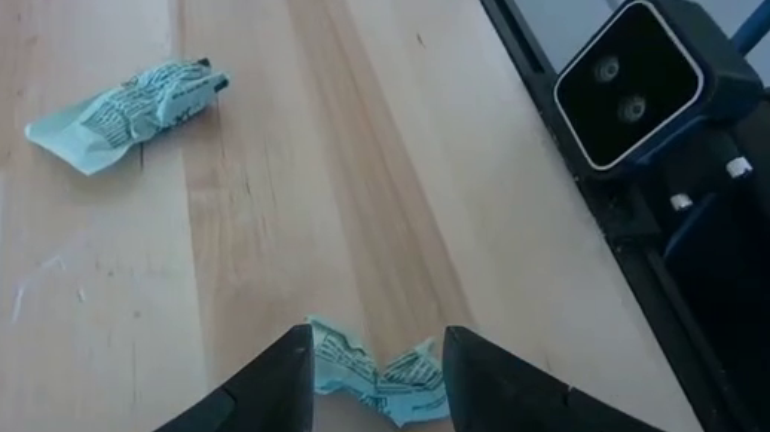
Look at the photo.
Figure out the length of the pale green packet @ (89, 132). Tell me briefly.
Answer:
Probably 5.3 cm.
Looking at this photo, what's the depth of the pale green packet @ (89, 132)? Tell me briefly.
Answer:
Somewhere near 13.1 cm.
